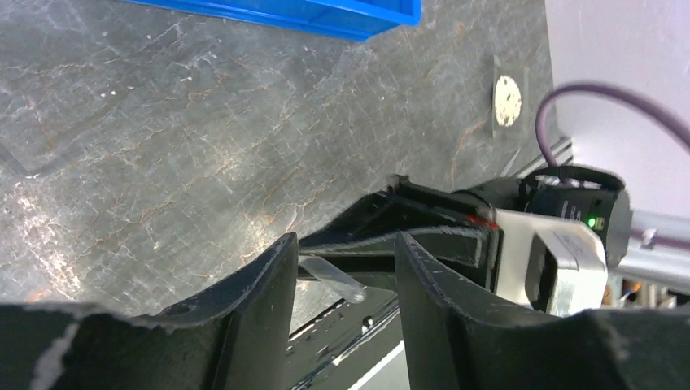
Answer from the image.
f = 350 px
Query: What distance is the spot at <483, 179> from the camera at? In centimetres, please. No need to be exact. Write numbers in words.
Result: Fifty-eight centimetres
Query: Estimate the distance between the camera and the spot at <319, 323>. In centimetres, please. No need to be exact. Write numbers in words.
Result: Forty-two centimetres
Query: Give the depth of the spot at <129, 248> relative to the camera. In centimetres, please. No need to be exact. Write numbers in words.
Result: Thirty centimetres
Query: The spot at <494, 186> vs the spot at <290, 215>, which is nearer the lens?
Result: The spot at <494, 186>
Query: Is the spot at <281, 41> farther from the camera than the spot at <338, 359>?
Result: Nope
